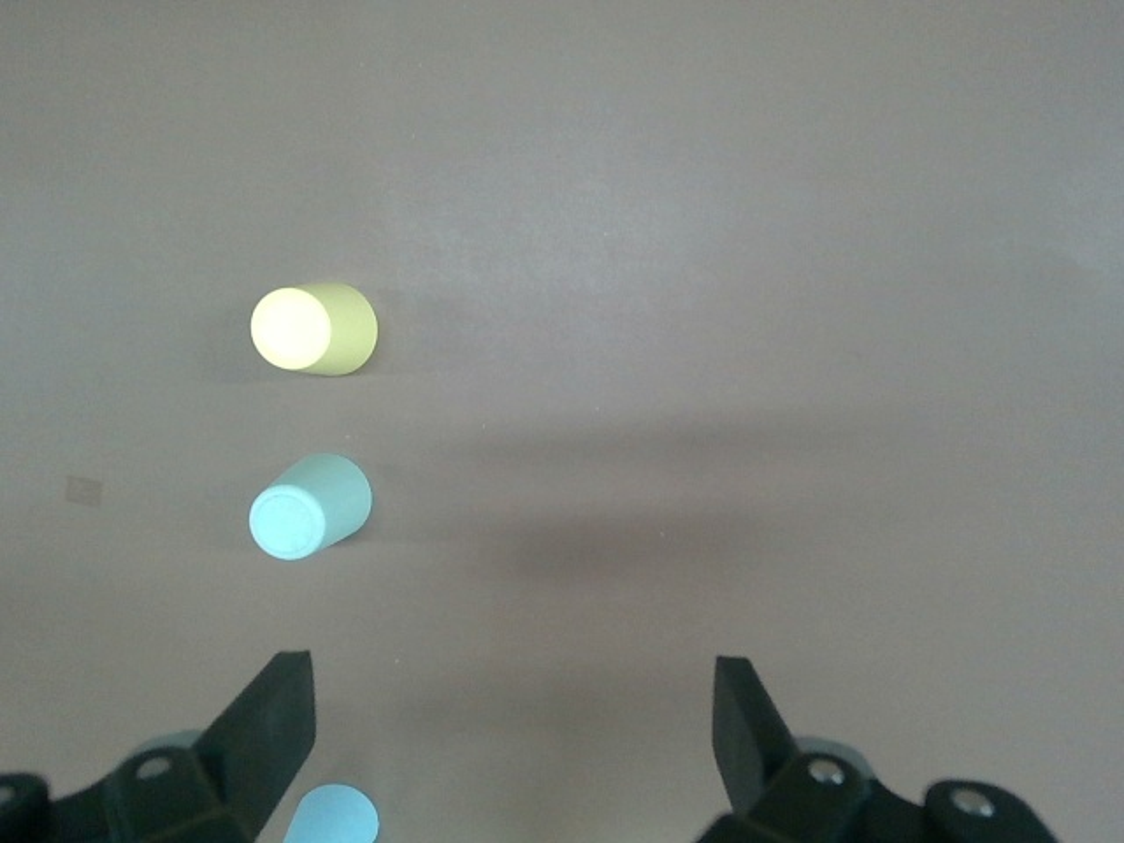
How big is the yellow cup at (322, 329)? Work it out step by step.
True span ≈ 9.6 cm
Opposite edges: (252, 329), (376, 329)
Span in the image = 376 − 252 = 124 px
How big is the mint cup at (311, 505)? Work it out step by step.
True span ≈ 10.1 cm
Opposite edges: (253, 538), (365, 475)
Span in the image = √((365 − 253)² + (538 − 475)²) = 129 px
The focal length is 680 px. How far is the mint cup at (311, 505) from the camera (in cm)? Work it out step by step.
Depth = focal length × true span / span in the image = 680 × 10.1 / 129 = 53.2 cm
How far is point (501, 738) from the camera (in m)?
0.600
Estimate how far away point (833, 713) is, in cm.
58.9
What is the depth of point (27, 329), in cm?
56.0
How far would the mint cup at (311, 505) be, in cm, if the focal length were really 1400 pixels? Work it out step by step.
Depth = focal length × true span / span in the image = 1400 × 10.1 / 129 = 109.6 cm
